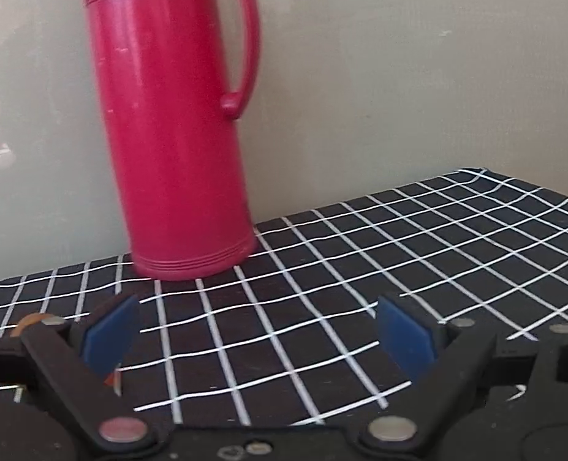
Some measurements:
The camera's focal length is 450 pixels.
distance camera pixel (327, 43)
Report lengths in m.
~0.520 meters.
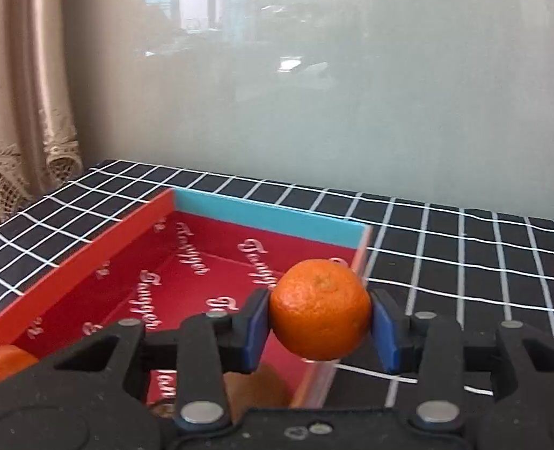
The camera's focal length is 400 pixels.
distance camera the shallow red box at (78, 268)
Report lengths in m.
~0.239 meters.
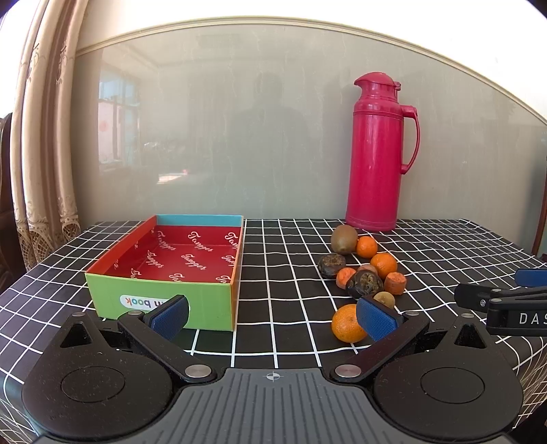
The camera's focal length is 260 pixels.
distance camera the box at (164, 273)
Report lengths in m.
~0.345 meters.
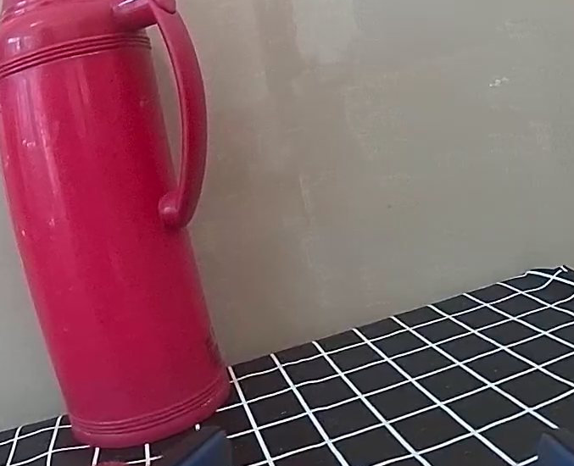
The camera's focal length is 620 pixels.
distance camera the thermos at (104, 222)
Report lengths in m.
~0.413 meters.
